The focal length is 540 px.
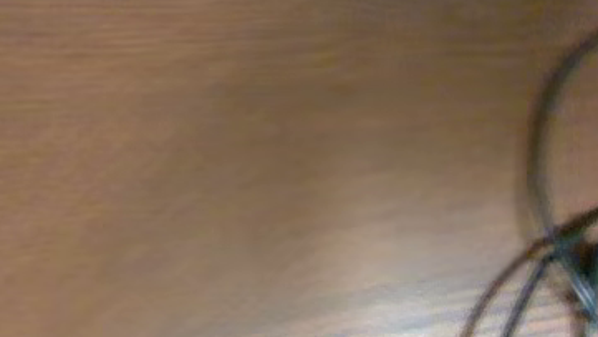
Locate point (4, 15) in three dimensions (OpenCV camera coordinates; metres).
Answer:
(-0.131, -0.068, 0.225)

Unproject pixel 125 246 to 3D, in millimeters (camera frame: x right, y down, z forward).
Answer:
(-83, 37, 245)

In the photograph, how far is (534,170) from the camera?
36.6cm

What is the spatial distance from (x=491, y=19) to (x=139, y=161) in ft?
0.760

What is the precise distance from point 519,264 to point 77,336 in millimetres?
270

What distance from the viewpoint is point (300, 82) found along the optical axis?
292 mm

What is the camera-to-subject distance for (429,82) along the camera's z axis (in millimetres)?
331

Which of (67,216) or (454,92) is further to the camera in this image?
(454,92)

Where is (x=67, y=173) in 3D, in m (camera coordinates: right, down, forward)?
(-0.107, 0.002, 0.235)

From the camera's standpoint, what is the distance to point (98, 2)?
245 mm

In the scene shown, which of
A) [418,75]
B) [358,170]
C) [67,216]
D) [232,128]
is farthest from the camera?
[418,75]

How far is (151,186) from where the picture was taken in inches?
9.95

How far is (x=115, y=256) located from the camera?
243 millimetres

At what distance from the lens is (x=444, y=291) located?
13.04 inches

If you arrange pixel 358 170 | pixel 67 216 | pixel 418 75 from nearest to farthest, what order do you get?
pixel 67 216 < pixel 358 170 < pixel 418 75

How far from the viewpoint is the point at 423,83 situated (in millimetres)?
328

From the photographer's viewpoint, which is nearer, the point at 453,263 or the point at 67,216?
the point at 67,216

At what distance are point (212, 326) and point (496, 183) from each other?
0.643 feet

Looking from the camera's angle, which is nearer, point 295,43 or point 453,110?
point 295,43

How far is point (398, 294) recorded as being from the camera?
316 mm

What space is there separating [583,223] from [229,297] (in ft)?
0.820

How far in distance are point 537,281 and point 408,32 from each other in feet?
0.585

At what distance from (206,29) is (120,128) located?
0.218 ft
